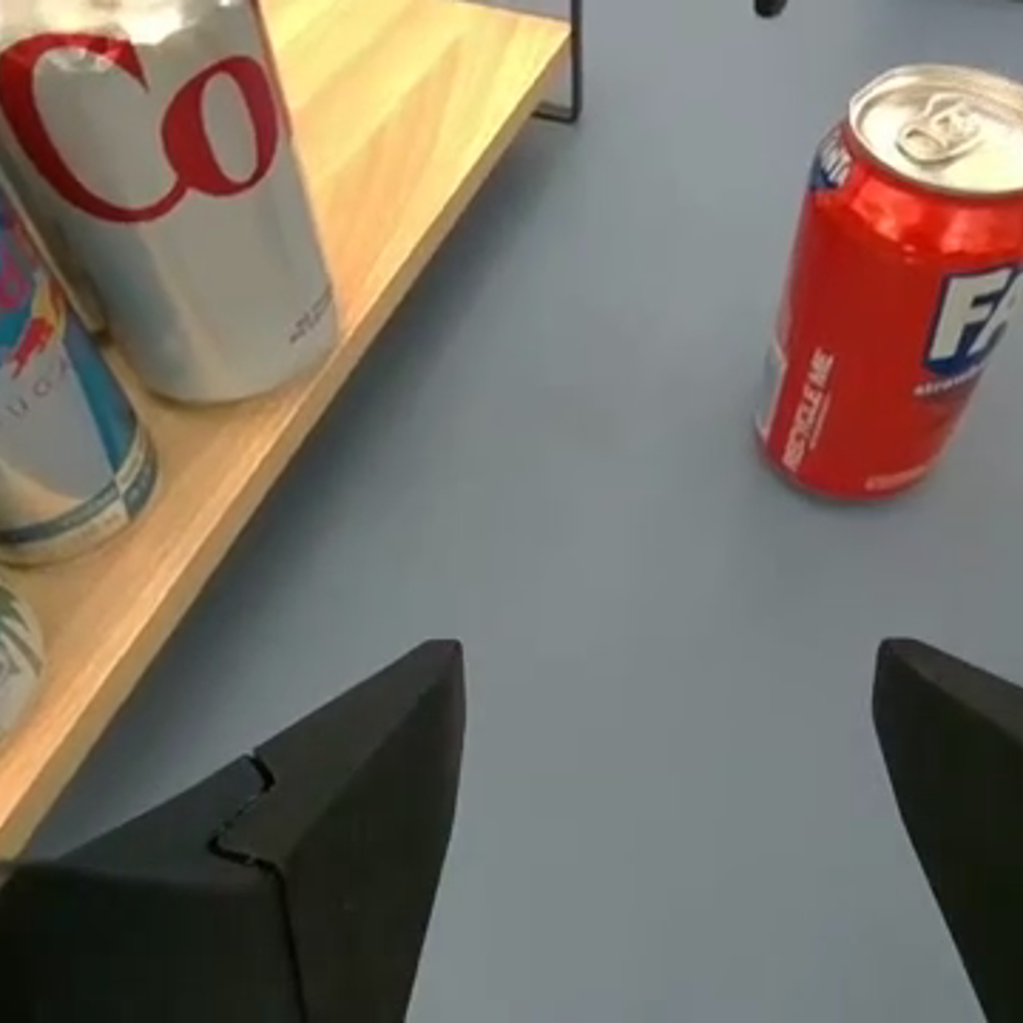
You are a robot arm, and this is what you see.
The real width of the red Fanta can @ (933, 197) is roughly 59 millimeters.
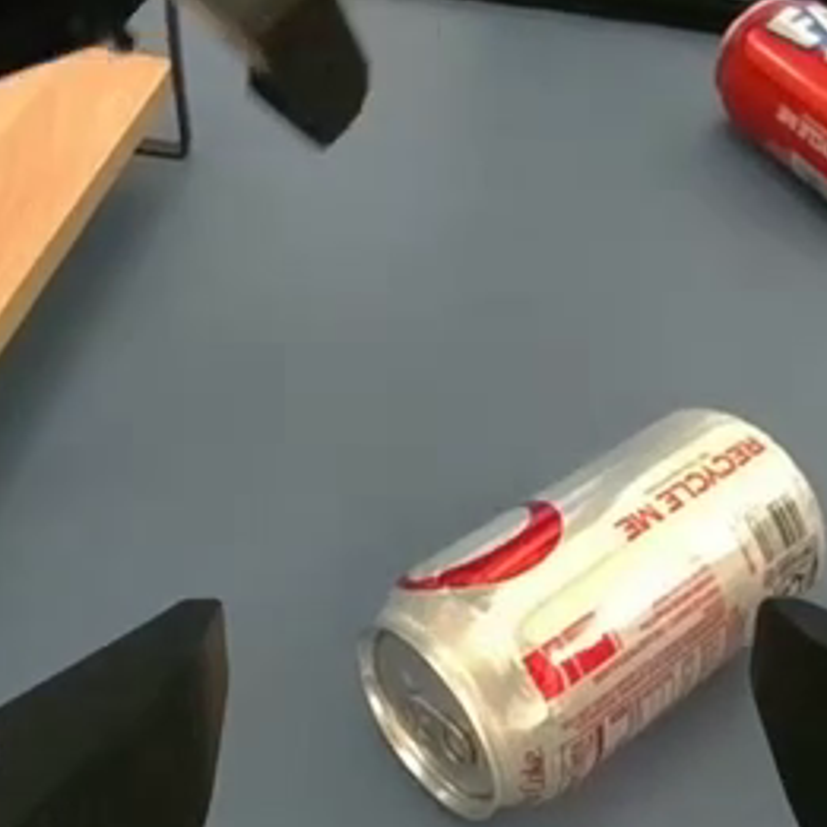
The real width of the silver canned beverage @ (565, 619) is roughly 61 millimeters.
